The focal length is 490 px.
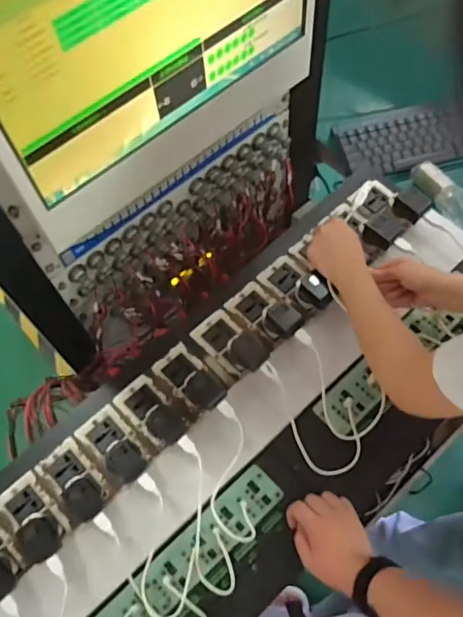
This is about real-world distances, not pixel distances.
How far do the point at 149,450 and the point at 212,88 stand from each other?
0.48 meters

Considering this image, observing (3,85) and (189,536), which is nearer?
(3,85)

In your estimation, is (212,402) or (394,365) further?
(212,402)

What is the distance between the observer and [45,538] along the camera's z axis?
1.905ft

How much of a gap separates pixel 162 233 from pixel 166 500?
419mm

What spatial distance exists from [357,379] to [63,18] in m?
0.53

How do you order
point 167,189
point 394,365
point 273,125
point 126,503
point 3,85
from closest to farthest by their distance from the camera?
point 3,85, point 394,365, point 126,503, point 167,189, point 273,125

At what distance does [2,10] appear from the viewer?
17.45 inches

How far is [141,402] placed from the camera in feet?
2.30

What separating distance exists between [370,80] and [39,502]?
101.5cm

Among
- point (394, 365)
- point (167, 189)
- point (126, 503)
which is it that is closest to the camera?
point (394, 365)

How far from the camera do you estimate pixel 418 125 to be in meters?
0.97

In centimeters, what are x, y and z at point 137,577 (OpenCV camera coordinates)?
(-11.9, 34.2, 57.3)

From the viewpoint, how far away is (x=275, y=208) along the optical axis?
0.97m

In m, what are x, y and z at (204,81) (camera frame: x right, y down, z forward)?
(-0.031, -0.264, 0.638)

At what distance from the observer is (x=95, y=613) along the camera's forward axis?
574 millimetres

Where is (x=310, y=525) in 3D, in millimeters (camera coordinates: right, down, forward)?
(97, 267, 559)

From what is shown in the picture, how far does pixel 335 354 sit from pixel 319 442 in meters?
0.14

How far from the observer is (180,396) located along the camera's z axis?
695mm

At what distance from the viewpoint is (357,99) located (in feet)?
3.67

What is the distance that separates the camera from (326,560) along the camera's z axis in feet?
1.79

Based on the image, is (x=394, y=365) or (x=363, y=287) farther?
(x=363, y=287)

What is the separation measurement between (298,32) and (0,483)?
2.478ft
